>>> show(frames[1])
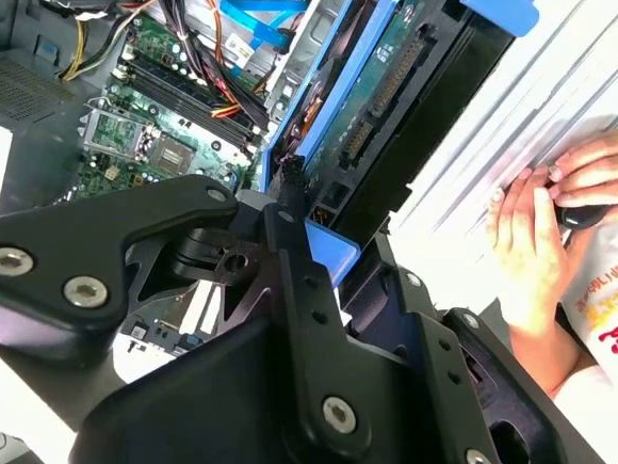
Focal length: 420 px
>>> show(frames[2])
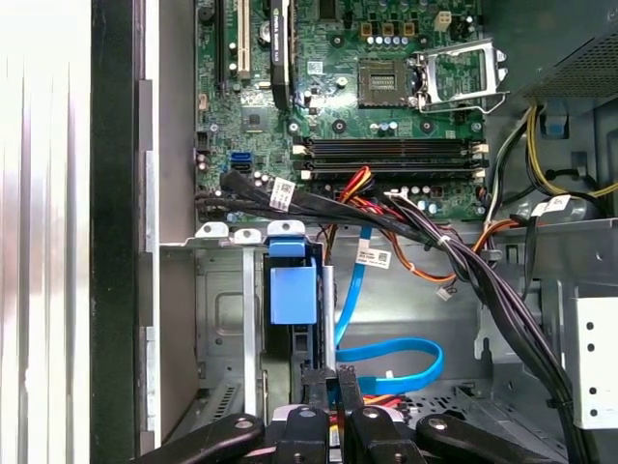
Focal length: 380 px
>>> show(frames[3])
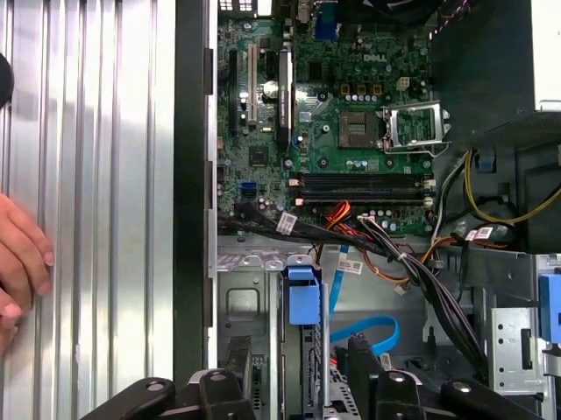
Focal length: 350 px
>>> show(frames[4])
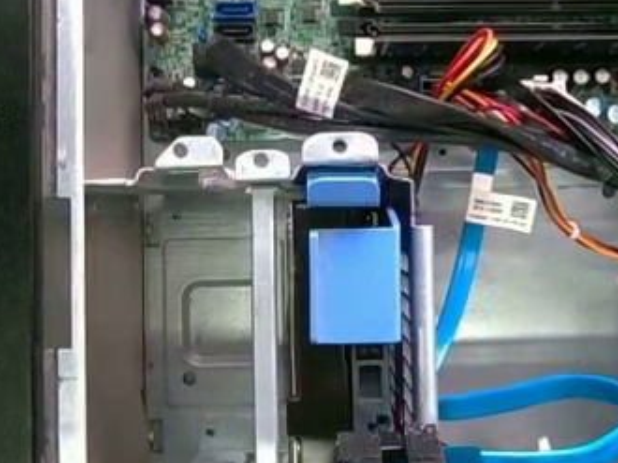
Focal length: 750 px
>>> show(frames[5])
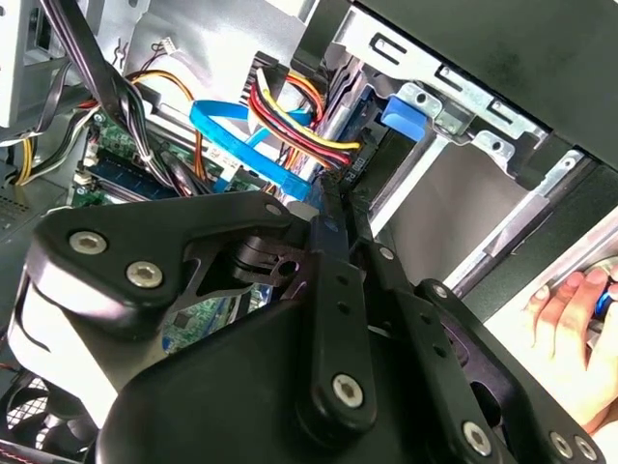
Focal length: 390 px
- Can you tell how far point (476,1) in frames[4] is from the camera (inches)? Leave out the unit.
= 11.7
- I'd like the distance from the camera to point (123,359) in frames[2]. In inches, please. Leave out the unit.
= 6.2
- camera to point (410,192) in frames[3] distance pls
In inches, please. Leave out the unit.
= 15.0
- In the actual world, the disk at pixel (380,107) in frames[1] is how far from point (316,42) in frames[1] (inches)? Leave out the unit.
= 7.5
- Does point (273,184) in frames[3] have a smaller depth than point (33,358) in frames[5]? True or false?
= False
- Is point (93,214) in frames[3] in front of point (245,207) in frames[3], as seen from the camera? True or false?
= False
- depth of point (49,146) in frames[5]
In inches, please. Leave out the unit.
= 12.3
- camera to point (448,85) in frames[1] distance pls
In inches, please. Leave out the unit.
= 4.4
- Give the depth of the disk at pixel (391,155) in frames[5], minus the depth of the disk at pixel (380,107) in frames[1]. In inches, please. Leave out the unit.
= 1.5
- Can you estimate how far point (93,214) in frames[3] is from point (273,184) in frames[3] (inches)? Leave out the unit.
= 8.0
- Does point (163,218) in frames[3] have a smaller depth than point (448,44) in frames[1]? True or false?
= False
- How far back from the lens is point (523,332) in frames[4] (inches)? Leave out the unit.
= 12.9
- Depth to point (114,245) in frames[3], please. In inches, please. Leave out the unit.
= 15.2
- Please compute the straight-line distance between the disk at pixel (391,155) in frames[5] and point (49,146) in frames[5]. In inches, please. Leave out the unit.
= 11.6
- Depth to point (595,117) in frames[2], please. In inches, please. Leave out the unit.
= 13.4
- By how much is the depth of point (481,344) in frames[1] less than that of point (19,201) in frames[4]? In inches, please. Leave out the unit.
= 1.8
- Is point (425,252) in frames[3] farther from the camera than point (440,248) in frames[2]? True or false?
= True
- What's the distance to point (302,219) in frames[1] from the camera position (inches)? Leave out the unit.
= 4.7
